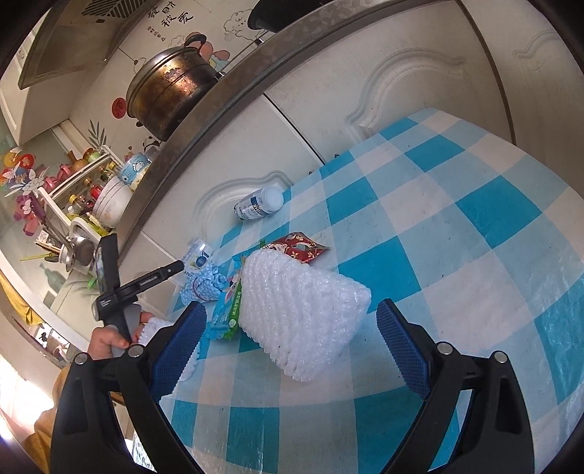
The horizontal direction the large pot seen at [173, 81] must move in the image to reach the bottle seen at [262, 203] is right.
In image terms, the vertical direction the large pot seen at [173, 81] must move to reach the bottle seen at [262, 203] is down.
